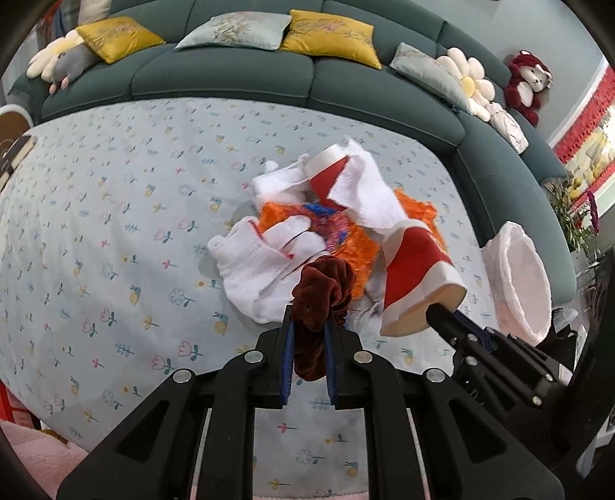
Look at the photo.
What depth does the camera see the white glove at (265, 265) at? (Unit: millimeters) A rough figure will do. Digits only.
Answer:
210
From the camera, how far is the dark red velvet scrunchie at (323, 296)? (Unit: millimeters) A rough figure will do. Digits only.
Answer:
109
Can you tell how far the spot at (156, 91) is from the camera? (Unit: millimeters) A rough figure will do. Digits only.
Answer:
579
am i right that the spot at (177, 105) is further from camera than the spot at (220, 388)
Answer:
Yep.
